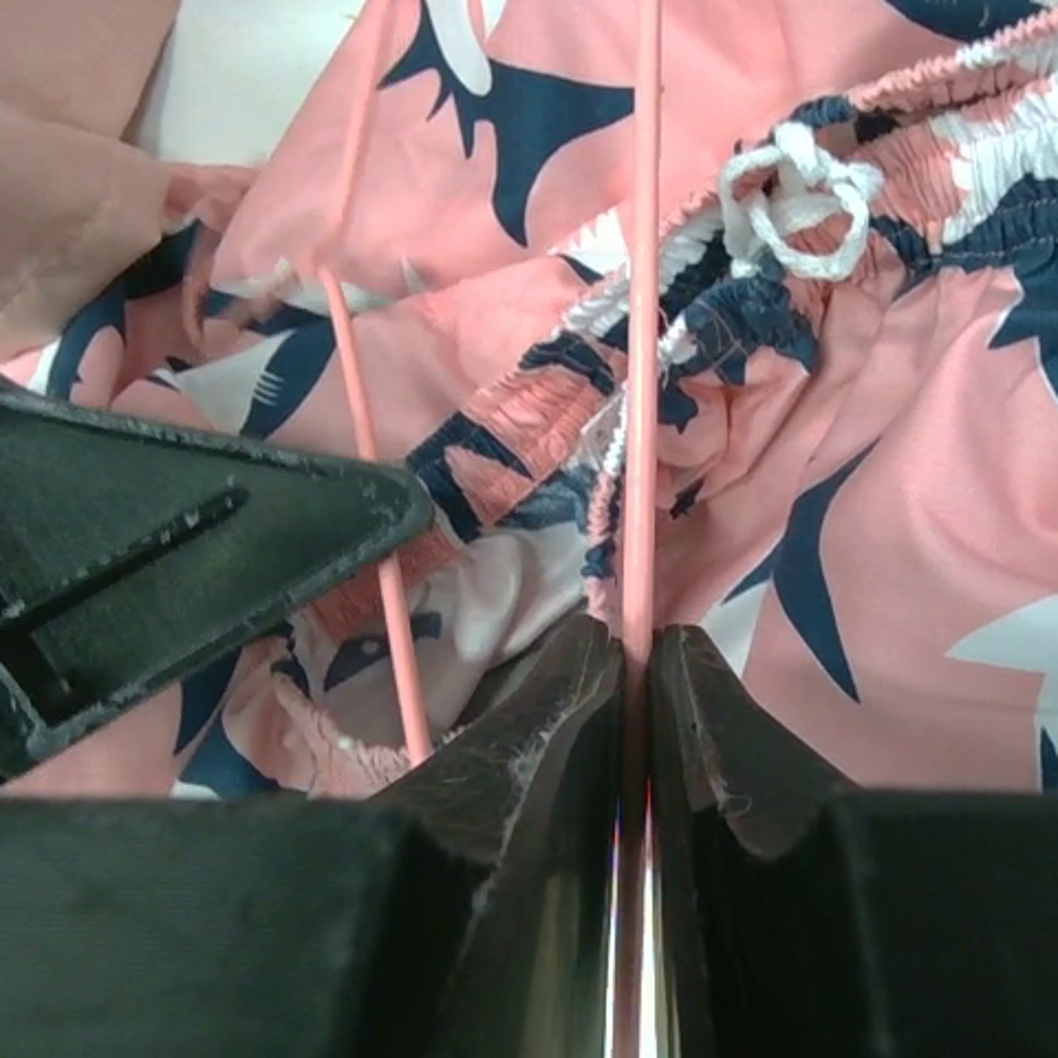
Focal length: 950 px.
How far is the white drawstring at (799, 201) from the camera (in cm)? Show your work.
Real size ≈ 2.6 cm
Opposite edges: (794, 274), (805, 124)
Size in pixels = √((805 - 794)² + (274 - 124)²) = 150 px
Depth = focal length × real size / size in pixels = 950 × 2.6 / 150 = 16.5 cm
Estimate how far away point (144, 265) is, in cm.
28.8
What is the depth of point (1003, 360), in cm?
16.1
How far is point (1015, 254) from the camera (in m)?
0.169
